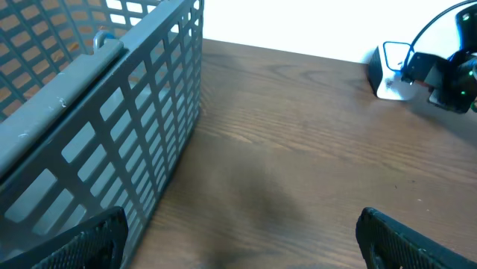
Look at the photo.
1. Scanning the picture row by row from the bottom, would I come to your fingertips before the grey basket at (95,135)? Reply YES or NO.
YES
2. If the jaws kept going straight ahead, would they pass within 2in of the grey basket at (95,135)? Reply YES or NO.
NO
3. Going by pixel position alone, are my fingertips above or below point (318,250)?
above
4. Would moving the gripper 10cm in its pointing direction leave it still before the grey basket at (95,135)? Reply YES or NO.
NO
